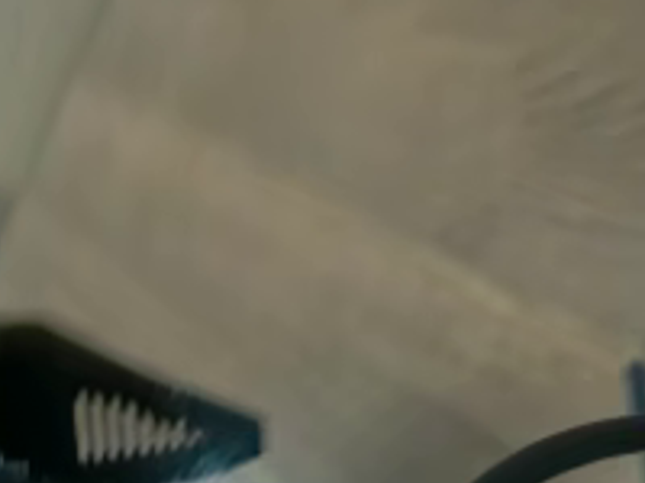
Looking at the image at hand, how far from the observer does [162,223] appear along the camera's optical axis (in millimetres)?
788

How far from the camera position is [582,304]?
0.510 meters

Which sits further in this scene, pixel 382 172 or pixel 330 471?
pixel 382 172

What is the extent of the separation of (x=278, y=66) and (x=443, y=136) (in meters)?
0.176

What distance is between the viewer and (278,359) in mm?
654

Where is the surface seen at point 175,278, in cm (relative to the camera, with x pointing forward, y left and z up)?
(75.4, 10.2, -2.7)

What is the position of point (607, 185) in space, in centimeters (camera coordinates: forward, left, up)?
(52.1, -14.4, 2.8)

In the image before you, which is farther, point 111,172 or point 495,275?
point 111,172

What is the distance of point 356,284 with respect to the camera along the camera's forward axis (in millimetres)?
625

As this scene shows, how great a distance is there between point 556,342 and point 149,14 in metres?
0.510

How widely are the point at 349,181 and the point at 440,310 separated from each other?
4.79 inches

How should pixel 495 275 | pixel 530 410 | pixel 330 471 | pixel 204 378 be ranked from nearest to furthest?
pixel 530 410, pixel 495 275, pixel 330 471, pixel 204 378

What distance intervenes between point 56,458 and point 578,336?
280 mm

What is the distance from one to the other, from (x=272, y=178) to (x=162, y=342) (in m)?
0.142

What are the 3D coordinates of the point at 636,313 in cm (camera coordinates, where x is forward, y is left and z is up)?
(48.7, -15.0, -3.4)

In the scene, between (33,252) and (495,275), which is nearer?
(495,275)

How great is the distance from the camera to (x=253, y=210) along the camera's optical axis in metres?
0.717

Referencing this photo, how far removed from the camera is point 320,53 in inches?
28.20

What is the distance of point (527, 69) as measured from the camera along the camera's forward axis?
1.908 feet

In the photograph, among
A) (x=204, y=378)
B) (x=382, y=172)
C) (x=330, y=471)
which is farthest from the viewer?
(x=204, y=378)

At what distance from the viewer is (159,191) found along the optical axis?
80.3 cm

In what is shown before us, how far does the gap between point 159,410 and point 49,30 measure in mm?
674

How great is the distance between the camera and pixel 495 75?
0.598 meters
